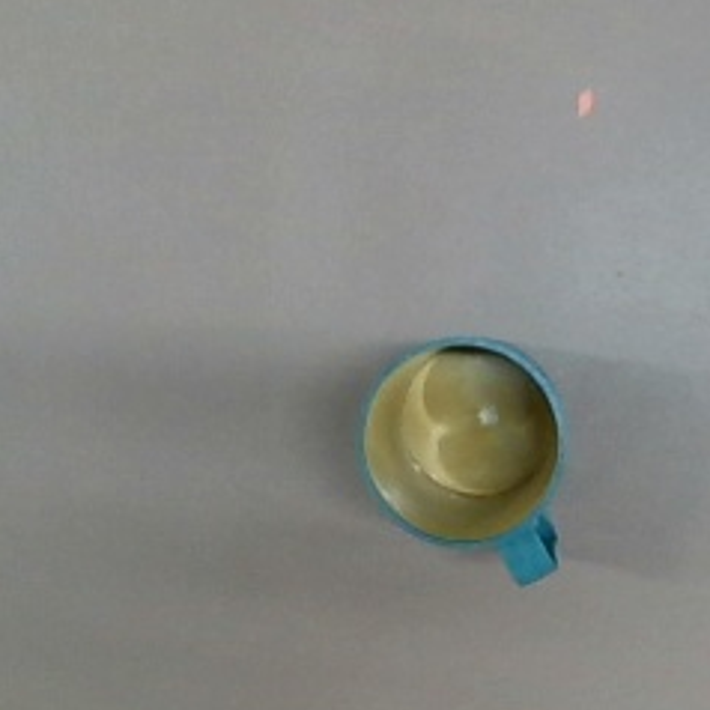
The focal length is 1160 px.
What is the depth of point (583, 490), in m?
0.540
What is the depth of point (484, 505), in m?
0.519
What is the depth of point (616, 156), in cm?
52.7
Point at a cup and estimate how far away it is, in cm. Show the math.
Position in the image: (457, 445)
Edge pixels: (455, 546), (467, 338)
Span in pixels = √((467 − 455)² + (546 − 338)²) = 208 px
True span ≈ 9.3 cm
Distance from the camera = focal length × true span ÷ span in pixels = 1160 × 9.3 ÷ 208 = 51.9 cm
